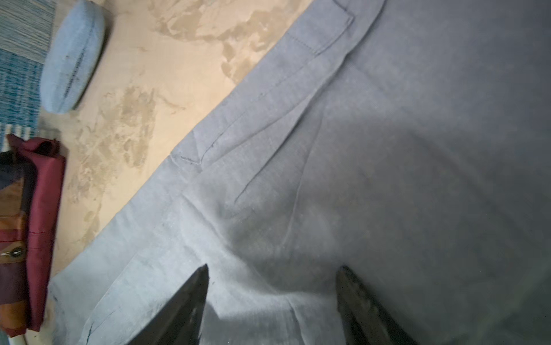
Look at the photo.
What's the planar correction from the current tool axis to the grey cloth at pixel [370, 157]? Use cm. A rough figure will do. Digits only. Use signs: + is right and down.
5, -5
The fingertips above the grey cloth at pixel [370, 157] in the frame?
no
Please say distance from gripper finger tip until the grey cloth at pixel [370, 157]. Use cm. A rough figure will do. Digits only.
8
